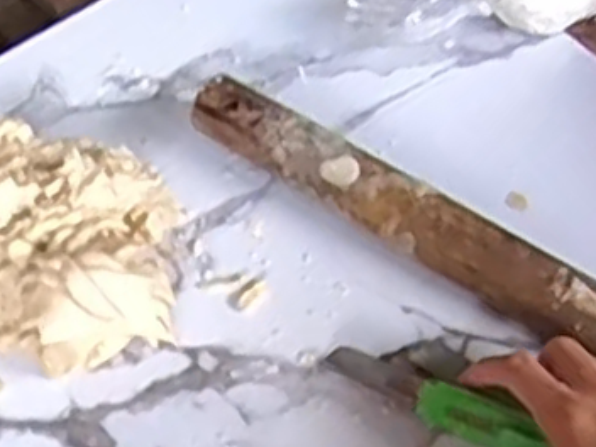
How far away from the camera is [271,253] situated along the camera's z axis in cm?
54.3

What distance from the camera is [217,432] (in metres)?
0.50

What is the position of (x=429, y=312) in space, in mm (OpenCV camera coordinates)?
(65, 44, 518)

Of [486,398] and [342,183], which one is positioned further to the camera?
[342,183]

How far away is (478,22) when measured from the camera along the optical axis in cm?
61.2

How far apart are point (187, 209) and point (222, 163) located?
33 millimetres

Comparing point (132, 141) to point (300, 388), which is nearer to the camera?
point (300, 388)

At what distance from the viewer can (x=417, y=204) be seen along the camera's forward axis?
20.17 inches

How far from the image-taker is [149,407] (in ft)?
1.66

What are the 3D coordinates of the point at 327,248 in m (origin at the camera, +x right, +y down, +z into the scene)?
(0.015, 0.013, 0.541)

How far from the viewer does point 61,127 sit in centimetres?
59.8

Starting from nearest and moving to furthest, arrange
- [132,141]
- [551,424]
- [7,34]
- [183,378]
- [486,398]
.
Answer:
[551,424] < [486,398] < [183,378] < [132,141] < [7,34]

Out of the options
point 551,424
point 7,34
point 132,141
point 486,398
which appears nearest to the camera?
point 551,424

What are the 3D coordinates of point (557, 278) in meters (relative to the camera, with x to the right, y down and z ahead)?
(0.123, 0.026, 0.489)

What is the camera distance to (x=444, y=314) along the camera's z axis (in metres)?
0.52

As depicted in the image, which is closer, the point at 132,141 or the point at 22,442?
the point at 22,442

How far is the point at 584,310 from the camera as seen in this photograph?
481 millimetres

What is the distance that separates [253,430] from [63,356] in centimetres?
9.5

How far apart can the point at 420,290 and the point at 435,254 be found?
24 millimetres

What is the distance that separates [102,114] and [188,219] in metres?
0.09

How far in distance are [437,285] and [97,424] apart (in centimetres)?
17.8

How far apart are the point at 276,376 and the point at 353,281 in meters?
0.06

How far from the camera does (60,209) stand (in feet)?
1.68
